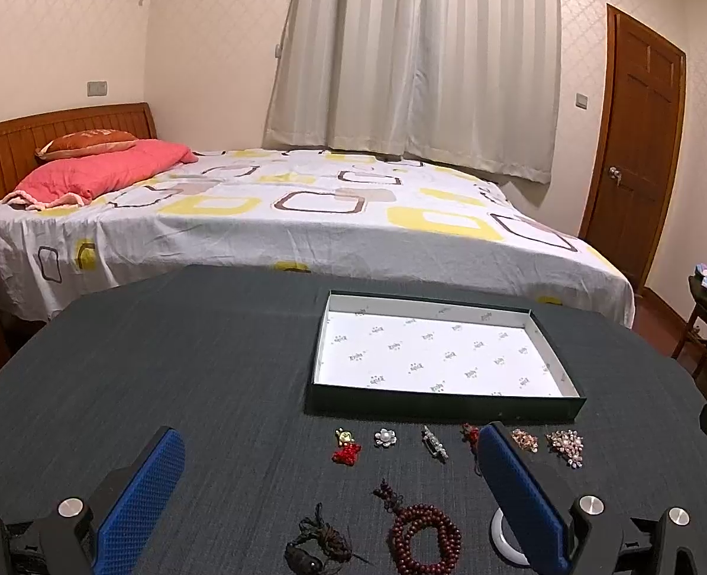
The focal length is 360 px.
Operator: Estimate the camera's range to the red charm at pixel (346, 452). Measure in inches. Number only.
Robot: 12.1
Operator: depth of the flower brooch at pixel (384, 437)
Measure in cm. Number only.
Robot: 33.0
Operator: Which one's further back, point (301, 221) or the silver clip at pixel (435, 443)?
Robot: point (301, 221)
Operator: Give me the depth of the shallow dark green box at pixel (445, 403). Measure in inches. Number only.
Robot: 14.0
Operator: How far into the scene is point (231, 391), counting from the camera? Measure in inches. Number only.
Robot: 14.7
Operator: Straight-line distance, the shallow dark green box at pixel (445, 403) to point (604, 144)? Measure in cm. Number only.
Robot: 236.6
